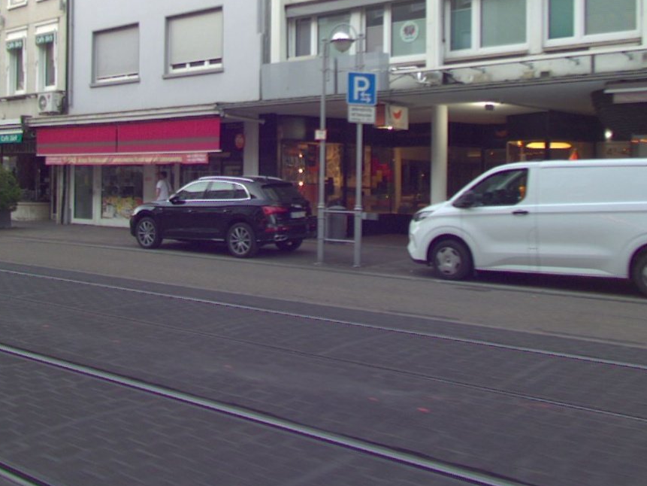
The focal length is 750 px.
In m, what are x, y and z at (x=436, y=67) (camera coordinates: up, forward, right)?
(3.91, 17.26, 2.55)

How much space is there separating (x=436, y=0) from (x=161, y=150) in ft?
27.0

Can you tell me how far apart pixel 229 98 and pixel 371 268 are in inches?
333

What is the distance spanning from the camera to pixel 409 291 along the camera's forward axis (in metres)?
11.5

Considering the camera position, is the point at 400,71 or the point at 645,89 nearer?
the point at 645,89

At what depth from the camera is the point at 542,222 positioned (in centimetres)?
1188

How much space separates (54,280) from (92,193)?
1417cm

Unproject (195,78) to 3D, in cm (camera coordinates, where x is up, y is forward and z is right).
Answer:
(467, 2144, -377)

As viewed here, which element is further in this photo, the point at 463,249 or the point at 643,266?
the point at 463,249

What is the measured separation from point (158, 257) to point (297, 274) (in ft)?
12.4

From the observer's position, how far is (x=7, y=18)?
2689 centimetres

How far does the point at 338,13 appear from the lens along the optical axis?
19.2m

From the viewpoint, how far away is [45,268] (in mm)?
11895

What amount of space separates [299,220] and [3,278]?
263 inches

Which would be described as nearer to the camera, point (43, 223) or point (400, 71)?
point (400, 71)

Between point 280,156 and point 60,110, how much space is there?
31.8 feet

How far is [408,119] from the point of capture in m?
17.5

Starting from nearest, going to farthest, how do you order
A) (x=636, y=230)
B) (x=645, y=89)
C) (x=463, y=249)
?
(x=636, y=230) → (x=463, y=249) → (x=645, y=89)

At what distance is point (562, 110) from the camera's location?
18.6 metres

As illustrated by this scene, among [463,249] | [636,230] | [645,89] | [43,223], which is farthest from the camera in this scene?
[43,223]

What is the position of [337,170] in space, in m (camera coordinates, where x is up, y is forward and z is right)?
(2.18, 23.17, 0.40)

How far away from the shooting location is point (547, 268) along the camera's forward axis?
39.3 feet

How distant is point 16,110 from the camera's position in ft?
87.6
